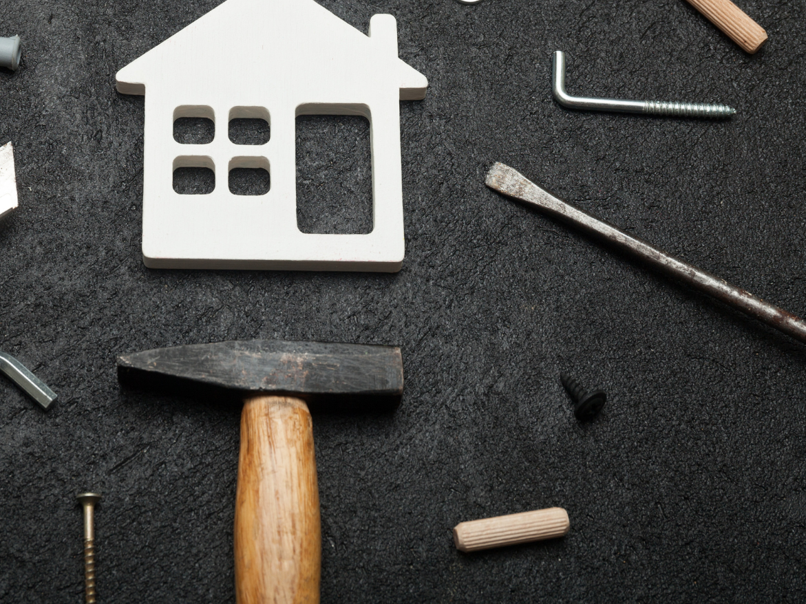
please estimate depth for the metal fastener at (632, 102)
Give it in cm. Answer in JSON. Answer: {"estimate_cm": 39.4}
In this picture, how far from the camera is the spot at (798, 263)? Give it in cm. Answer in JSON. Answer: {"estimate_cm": 38.9}
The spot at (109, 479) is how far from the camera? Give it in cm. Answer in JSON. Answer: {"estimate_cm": 35.9}
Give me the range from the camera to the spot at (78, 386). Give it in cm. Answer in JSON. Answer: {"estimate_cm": 36.6}
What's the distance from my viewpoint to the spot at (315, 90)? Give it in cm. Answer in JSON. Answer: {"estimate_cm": 38.5}
